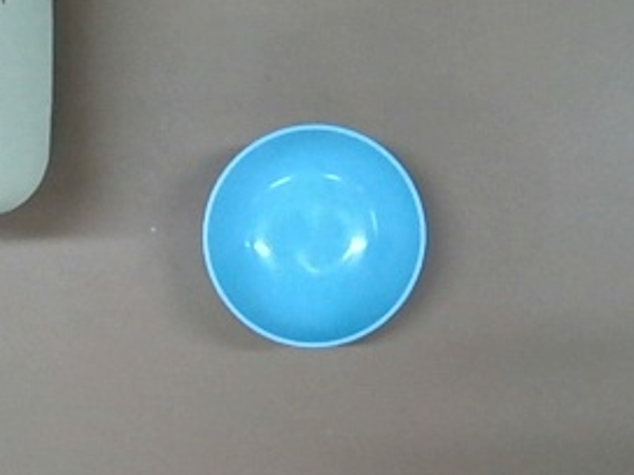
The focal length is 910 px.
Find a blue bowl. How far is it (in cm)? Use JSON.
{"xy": [313, 229], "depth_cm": 57.8}
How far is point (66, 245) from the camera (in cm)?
60.1
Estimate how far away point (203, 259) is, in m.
0.601
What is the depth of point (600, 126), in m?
0.583
